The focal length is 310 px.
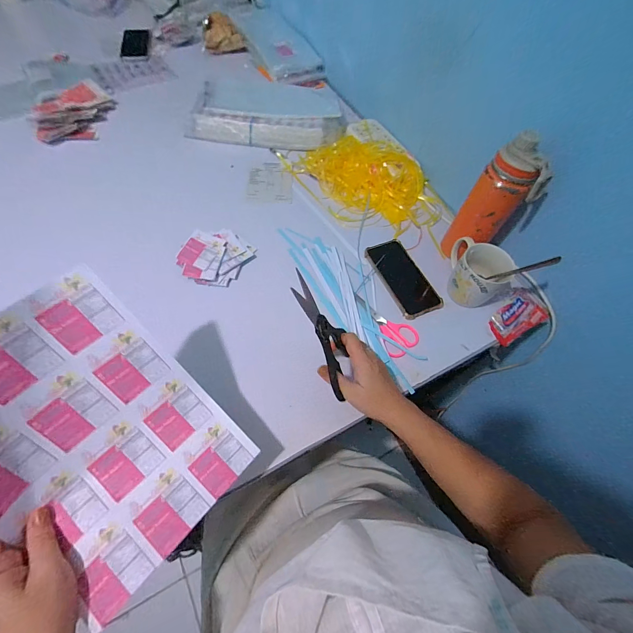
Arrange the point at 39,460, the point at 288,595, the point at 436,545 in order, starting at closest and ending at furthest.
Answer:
the point at 288,595
the point at 436,545
the point at 39,460

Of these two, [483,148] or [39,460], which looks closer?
[39,460]

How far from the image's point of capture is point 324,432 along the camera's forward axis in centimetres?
46.2

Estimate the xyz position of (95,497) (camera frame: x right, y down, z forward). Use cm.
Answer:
(-22.7, 18.6, 32.2)

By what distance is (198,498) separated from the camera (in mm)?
344

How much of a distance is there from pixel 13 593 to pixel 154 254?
445 millimetres

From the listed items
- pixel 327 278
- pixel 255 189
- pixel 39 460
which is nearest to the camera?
pixel 39 460

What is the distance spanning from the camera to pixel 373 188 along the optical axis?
69.3 cm

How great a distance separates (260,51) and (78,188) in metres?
0.595

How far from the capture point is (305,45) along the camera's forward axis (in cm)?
79.7

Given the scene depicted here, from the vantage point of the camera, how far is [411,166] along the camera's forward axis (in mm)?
698

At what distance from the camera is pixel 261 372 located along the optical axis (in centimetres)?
50.1

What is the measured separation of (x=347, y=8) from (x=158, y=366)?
851 mm

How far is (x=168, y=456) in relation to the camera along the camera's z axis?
0.355m

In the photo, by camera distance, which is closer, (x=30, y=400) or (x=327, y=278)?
(x=30, y=400)

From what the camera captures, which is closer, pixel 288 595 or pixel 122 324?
pixel 288 595

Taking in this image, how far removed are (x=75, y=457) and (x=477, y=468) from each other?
45.3 centimetres

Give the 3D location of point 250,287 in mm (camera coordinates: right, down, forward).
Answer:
(-119, -53, 571)

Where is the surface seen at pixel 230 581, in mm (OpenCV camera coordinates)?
(-122, 378, 446)

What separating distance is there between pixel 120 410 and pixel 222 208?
17.44 inches

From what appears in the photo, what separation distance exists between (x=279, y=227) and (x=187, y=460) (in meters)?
0.457

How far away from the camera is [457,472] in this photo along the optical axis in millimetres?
384

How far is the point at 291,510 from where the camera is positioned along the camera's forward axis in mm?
522
